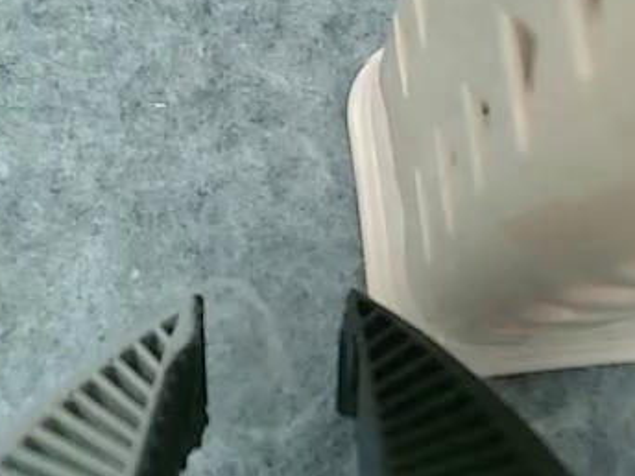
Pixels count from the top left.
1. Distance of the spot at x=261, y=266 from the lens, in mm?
The spot at x=261, y=266 sits about 157 mm away.
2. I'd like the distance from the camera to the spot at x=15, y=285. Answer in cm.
Estimated at 15.4 cm.
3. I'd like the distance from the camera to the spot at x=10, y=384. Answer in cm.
Looks like 15.0 cm.
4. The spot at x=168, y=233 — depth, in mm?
About 157 mm.
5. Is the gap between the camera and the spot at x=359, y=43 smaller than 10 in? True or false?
true
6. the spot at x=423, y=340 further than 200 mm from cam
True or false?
false
